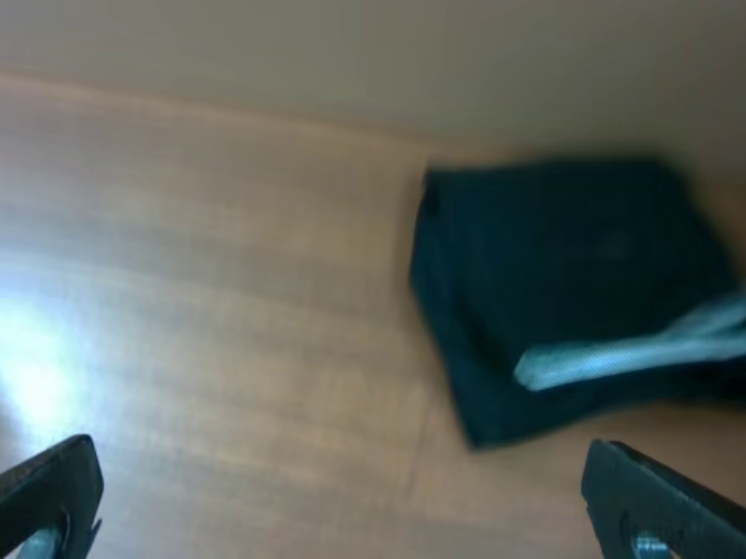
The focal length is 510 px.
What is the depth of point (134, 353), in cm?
43.7
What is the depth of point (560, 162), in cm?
48.8
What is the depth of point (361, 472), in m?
0.394
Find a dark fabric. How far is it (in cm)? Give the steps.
Location: (569, 253)
Edges: (425, 314), (732, 266)
Apparent size = sqrt((732 - 425)**2 + (314 - 266)**2) = 311 px
Actual size ~ 26.1 cm
Distance from the camera = focal length * actual size / apparent size = 510 * 26.1 / 311 = 42.8 cm
